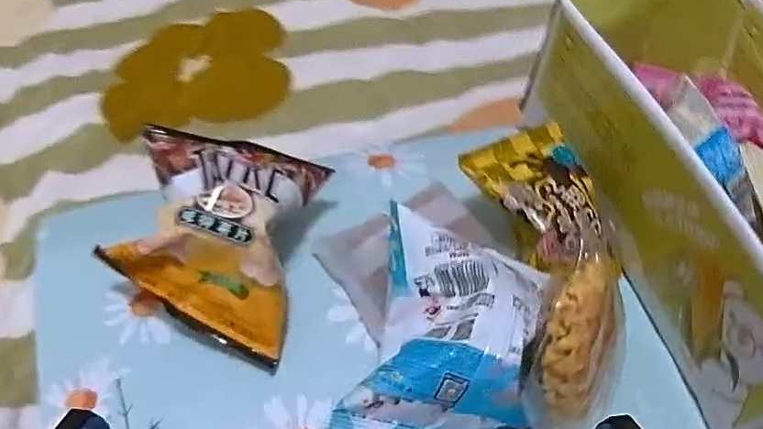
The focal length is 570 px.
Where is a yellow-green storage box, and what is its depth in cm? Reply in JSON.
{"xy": [746, 343], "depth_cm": 25.9}
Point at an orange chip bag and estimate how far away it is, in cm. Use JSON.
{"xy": [212, 264], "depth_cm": 29.9}
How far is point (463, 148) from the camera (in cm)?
44.0
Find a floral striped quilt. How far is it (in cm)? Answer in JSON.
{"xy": [288, 7], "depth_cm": 81.1}
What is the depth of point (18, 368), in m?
0.450
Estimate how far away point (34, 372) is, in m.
0.452
